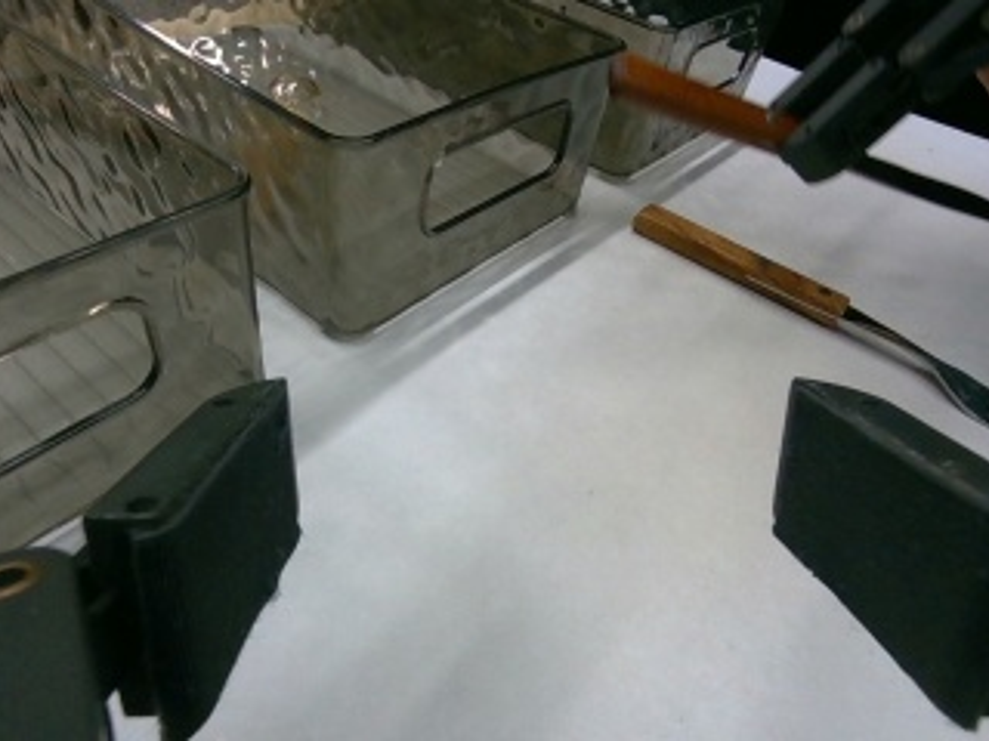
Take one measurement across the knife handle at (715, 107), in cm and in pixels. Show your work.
True span ≈ 6.7 cm
Edges: (614, 71), (789, 134)
Span in pixels = √((789 - 614)² + (134 - 71)²) = 186 px
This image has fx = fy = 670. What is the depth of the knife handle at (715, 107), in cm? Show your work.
Distance = focal length · true span / span in pixels = 670 · 6.7 / 186 = 24.1 cm
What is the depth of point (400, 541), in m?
0.185
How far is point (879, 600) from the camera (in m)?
0.081
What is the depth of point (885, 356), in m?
0.276
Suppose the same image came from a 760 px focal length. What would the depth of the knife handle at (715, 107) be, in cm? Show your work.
Distance = focal length · true span / span in pixels = 760 · 6.7 / 186 = 27.4 cm
